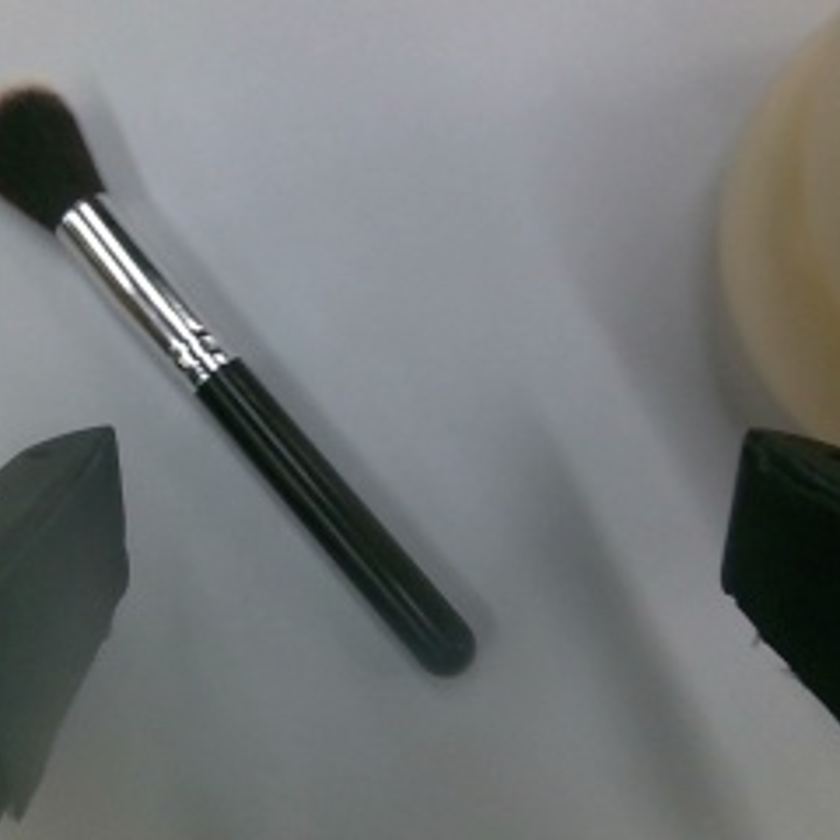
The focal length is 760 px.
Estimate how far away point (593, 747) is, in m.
0.148
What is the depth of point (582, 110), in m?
0.160
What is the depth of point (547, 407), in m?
0.155
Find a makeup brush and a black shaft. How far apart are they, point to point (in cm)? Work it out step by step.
Makeup brush: pixel (29, 159), depth ≈ 15.6 cm
Black shaft: pixel (348, 533), depth ≈ 14.7 cm
Difference across the image ≈ 10.0 cm
Depth difference = 15.6 - 14.7 = 0.9 cm
Total distance = sqrt(difference across the image^2 + depth difference^2) = sqrt(10.0^2 + 0.9^2) = 10.0 cm
